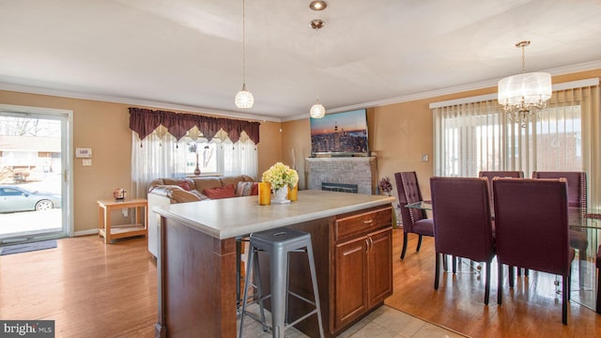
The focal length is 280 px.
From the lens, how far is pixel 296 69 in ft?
12.0

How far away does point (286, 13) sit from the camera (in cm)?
228

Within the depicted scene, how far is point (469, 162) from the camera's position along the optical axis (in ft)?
14.9

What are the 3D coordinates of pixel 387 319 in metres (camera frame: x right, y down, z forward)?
(0.68, 1.17, 2.19)

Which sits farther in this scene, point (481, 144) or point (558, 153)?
point (481, 144)

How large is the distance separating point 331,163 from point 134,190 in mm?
4035

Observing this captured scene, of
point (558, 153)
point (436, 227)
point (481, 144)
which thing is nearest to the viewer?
point (436, 227)

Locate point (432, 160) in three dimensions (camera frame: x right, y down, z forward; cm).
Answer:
(233, -16, 498)

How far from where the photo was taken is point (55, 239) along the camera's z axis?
15.0 feet

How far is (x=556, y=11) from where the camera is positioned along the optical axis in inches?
90.1

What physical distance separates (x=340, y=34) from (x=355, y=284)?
2188mm

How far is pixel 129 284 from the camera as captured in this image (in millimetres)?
2883

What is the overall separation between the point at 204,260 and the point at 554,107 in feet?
15.5

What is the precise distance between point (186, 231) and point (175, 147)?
4.64 meters

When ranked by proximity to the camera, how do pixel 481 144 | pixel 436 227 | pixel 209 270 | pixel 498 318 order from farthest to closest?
pixel 481 144
pixel 436 227
pixel 498 318
pixel 209 270

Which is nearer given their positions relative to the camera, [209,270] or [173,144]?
[209,270]

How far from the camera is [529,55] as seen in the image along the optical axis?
3.26 m

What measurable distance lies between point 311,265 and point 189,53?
2.67 meters

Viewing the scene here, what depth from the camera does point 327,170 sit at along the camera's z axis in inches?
260

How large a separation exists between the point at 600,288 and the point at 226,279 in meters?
2.90

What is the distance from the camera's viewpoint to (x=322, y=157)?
665cm

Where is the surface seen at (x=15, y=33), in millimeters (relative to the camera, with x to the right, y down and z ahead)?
(-2625, -1250, 2592)

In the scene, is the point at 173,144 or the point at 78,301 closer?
the point at 78,301
